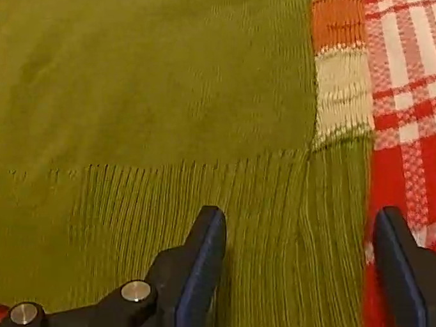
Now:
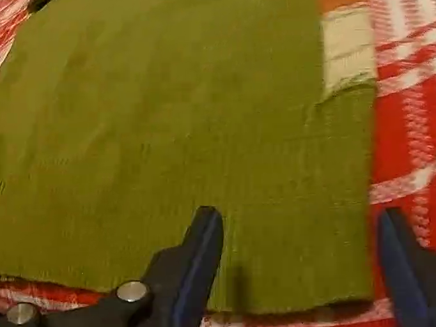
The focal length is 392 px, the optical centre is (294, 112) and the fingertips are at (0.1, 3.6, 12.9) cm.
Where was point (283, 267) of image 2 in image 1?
[264, 324]
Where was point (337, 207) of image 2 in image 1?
[328, 268]
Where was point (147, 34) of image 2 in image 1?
[118, 41]
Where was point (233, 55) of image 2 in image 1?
[214, 80]
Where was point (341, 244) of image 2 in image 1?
[331, 307]
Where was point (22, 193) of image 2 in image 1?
out of view
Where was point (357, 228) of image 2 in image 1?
[349, 292]
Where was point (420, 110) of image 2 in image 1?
[418, 169]
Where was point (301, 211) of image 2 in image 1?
[287, 267]
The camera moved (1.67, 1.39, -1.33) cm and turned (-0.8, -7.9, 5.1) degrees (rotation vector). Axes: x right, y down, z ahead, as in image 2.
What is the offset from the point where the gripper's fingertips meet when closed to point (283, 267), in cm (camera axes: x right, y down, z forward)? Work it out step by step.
Match in image 1: (264, 324)
Lens distortion: large, but it has little effect on this depth
Corrected for the turn = (264, 324) rotated by (0.8, 7.9, -5.1) degrees = (337, 317)
Shift in x = 337 - 283 = 54 px
Pixels from centre = 337 - 294 = 43 px
Depth = (focal length × move right - pixels from centre × move ahead) / shift = (392 × 1.67 - 43 × (-1.33)) / 54 = (654.64 - (-57.19)) / 54 = 711.83 / 54 = 13.2 cm
Right of the camera ≈ -0.4 cm
Down from the camera ≈ 5.5 cm
Offset = (right, down, depth) - fingertips = (-0.4, 5.5, 13.2) - (0.1, 3.6, 12.9) = (-0.5, 1.9, 0.3) cm
Is that point where the fingertips would close? no
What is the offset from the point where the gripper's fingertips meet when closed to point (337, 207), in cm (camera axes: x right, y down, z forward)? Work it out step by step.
Match in image 1: (328, 268)
Lens distortion: large, but it has little effect on this depth
Corrected for the turn = (328, 268) rotated by (0.8, 7.9, -5.1) degrees = (397, 259)
Shift in x = 397 - 337 = 60 px
Pixels from centre = 397 - 294 = 103 px
Depth = (focal length × move right - pixels from centre × move ahead) / shift = (392 × 1.67 - 103 × (-1.33)) / 60 = (654.64 - (-136.99)) / 60 = 791.63 / 60 = 13.2 cm
Right of the camera = (x - centre x) × depth / focal length = (337 - 294) × 13.2 / 392 = 1.4 cm
Down from the camera = (y - centre y) × depth / focal length = (207 - 112) × 13.2 / 392 = 3.2 cm
Offset = (right, down, depth) - fingertips = (1.4, 3.2, 13.2) - (0.1, 3.6, 12.9) = (1.3, -0.4, 0.3) cm
Is that point where the fingertips would close? yes
